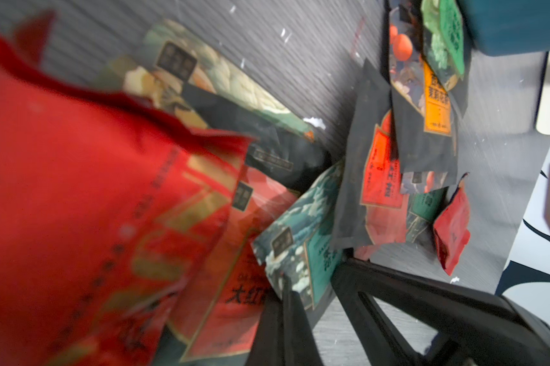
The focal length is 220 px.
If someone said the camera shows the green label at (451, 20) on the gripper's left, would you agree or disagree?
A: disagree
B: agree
A
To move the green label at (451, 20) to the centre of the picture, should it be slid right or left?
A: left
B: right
A
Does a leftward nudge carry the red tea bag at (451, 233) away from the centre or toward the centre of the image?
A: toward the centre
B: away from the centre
A
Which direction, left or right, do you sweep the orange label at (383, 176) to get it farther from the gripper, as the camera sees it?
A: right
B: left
A
